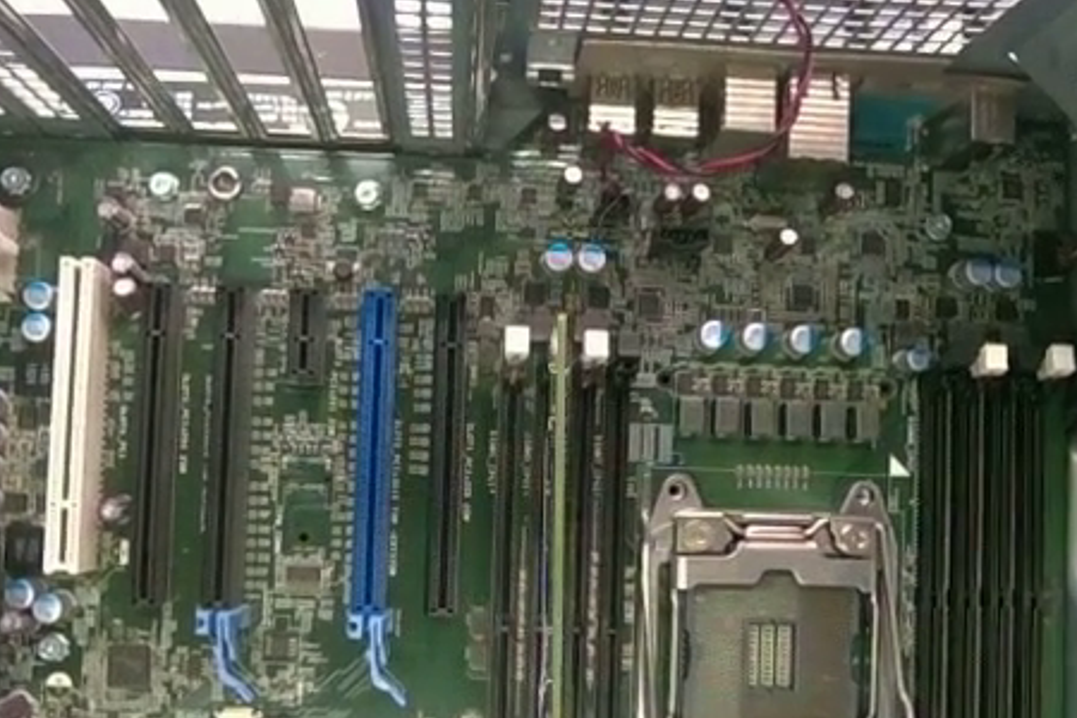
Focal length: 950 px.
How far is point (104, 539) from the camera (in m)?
0.27
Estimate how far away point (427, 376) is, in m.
0.27
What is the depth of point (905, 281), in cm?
28.3
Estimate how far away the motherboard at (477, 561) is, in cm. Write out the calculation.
Actual size ≈ 30.4 cm
Edges: (9, 568), (1057, 554)
Size in pixels = √((1057 - 9)² + (568 - 554)²) = 1048 px
Depth = focal length × actual size / size in pixels = 950 × 30.4 / 1048 = 27.6 cm
